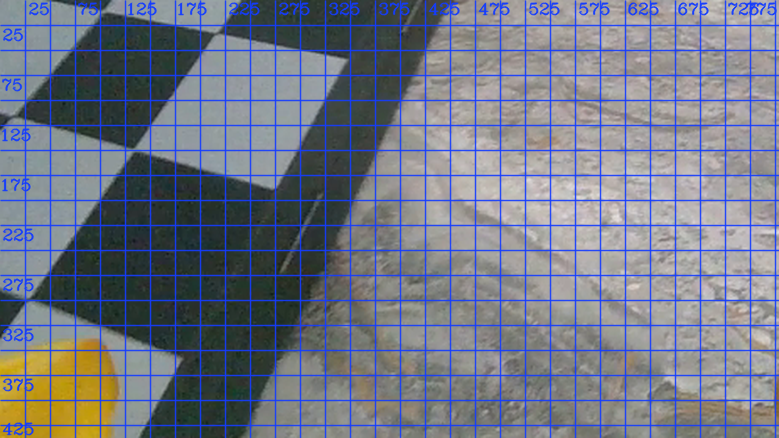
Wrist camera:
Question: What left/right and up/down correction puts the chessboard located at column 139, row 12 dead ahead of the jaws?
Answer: left by 3.5 inches / up by 0.8 inches

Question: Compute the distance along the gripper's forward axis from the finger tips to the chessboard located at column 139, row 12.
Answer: ~4.6 inches

